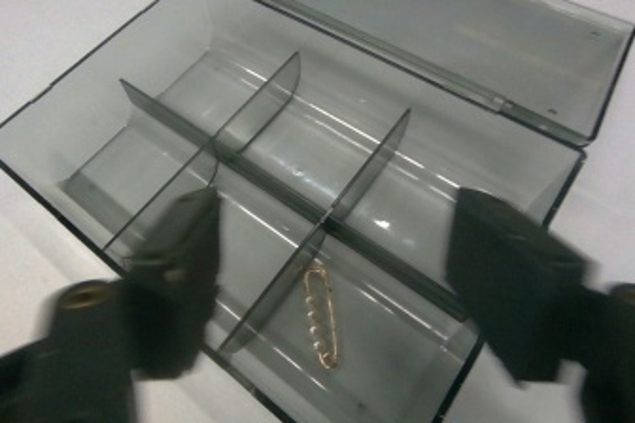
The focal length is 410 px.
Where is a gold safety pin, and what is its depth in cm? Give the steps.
Pixel: (318, 312)
Edge pixels: (314, 259), (326, 366)
Apparent span = sqrt((326 - 314)^2 + (366 - 259)^2) = 108 px
True span: about 4.1 cm
Depth = focal length * true span / apparent span = 410 * 4.1 / 108 = 15.6 cm
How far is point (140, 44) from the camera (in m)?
0.188
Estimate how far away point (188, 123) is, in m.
0.178
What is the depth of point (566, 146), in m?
0.138
